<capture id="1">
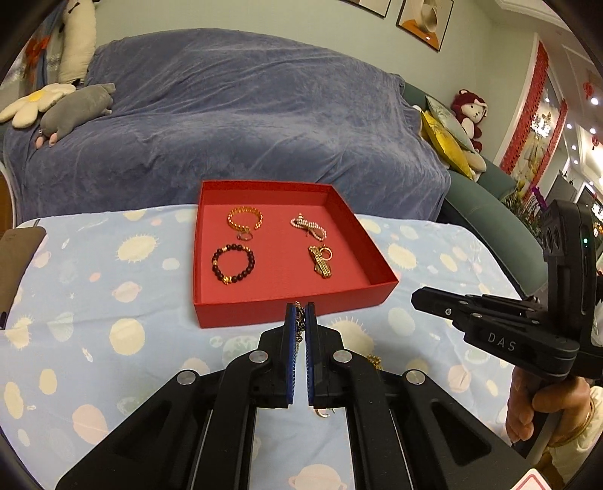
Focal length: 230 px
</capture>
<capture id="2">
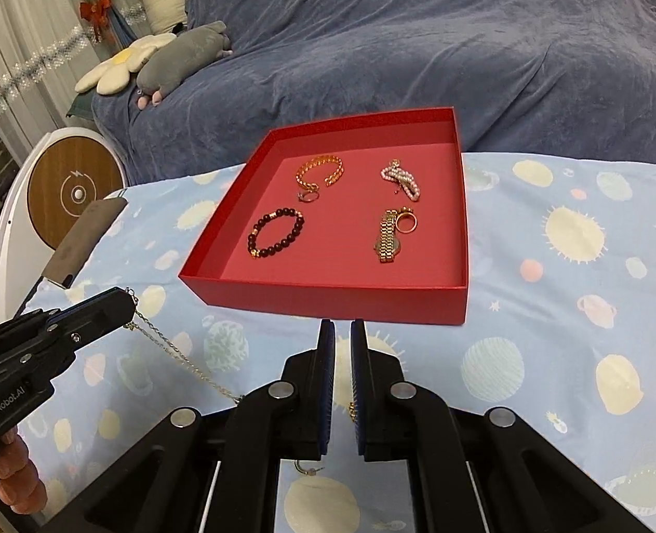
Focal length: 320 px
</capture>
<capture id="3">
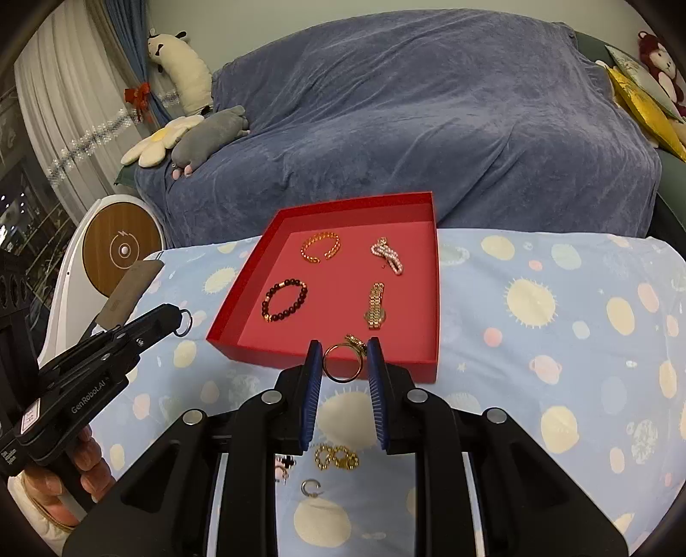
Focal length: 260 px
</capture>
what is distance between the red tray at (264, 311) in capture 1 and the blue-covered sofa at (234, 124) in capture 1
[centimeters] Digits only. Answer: 77.1
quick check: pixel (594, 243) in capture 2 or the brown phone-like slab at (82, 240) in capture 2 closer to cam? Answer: pixel (594, 243) in capture 2
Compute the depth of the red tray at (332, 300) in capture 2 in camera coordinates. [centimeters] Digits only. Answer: 22.6
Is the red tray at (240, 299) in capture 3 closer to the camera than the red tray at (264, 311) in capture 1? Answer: no
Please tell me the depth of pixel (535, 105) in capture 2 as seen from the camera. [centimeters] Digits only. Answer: 55.6
